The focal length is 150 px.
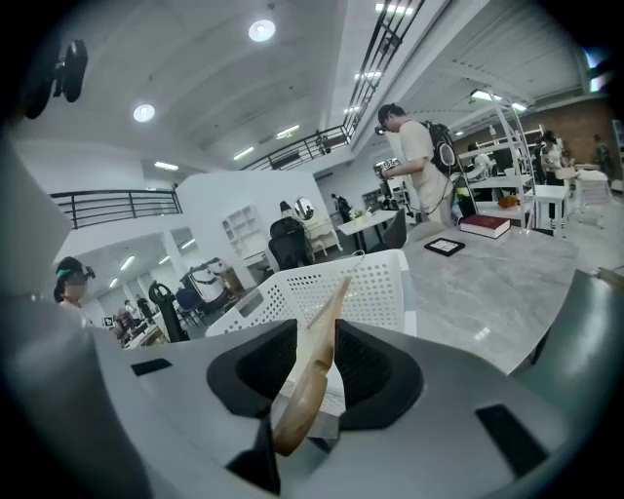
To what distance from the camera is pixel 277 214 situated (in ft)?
11.35

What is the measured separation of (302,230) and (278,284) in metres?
1.31

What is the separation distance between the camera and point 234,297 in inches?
122.39

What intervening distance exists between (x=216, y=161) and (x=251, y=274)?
6471 mm

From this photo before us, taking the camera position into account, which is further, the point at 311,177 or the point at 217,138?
the point at 217,138

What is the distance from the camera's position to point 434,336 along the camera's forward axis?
248 mm

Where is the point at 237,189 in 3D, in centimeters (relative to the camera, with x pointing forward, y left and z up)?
(336.1, 191.3, 148.1)

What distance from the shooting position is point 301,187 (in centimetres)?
337.2

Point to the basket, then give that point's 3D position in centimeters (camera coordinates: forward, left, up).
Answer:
[292, 291], at (44.4, 6.4, -13.8)

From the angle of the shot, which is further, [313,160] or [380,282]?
[313,160]

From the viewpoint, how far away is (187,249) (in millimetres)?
4049

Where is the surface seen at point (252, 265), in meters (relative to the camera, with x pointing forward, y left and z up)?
(3.393, 1.467, -0.433)

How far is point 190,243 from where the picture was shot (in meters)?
4.02

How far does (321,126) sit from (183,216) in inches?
280.33

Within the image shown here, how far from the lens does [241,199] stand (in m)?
3.40

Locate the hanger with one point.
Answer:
(309,383)

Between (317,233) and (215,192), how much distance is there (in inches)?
115.28

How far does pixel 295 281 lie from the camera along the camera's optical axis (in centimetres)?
42.2

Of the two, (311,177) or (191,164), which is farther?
(191,164)
